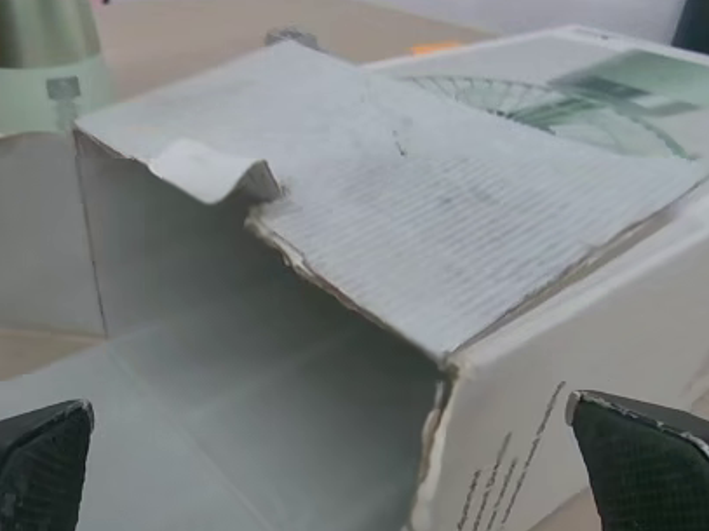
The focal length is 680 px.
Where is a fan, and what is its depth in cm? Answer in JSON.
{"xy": [577, 117], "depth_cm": 21.1}
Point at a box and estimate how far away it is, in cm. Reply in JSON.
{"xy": [225, 502], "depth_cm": 19.5}
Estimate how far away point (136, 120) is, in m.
0.20
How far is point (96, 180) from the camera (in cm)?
21.2
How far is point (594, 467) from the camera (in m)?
0.09
